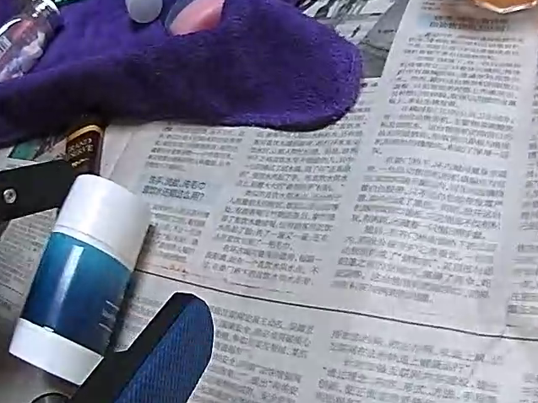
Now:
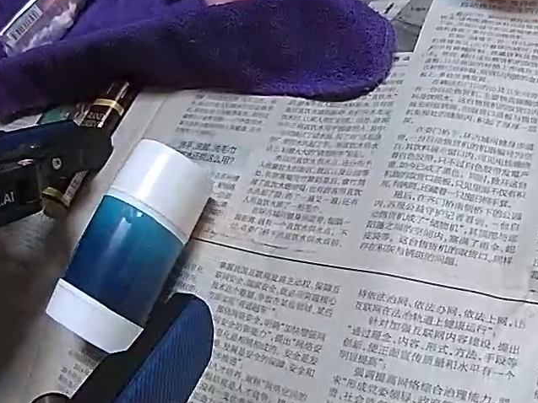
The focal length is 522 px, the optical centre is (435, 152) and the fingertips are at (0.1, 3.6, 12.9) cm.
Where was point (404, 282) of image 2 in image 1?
[378, 320]
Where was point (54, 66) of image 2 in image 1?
[22, 99]
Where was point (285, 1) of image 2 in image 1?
[248, 29]
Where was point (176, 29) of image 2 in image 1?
[140, 60]
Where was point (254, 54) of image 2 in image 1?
[221, 84]
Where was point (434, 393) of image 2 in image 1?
out of view
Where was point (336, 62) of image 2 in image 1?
[303, 91]
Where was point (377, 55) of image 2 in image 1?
[344, 82]
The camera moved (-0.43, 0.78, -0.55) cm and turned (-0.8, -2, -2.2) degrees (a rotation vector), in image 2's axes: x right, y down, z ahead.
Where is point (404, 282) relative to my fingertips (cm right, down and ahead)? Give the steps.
Same point in image 1: (378, 320)
Lens distortion: too large to triangulate
Depth ≈ 15.7 cm
Right of the camera = (x - centre x) · depth / focal length = (404 - 435) · 15.7 / 522 = -0.9 cm
Down from the camera = (y - centre y) · depth / focal length = (282 - 152) · 15.7 / 522 = 3.9 cm
From the fingertips = (right, down, depth) - fingertips = (-0.9, 3.9, 15.7) - (0.1, 3.6, 12.9) = (-1.0, 0.3, 2.8) cm
Between the fingers? no
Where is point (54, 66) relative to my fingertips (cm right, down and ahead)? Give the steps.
Same point in image 1: (22, 99)
Lens distortion: too large to triangulate
Depth ≈ 23.0 cm
Right of the camera ≈ -21.2 cm
Down from the camera ≈ -4.8 cm
From the fingertips = (right, down, depth) - fingertips = (-21.2, -4.8, 23.0) - (0.1, 3.6, 12.9) = (-21.3, -8.4, 10.1) cm
Between the fingers? no
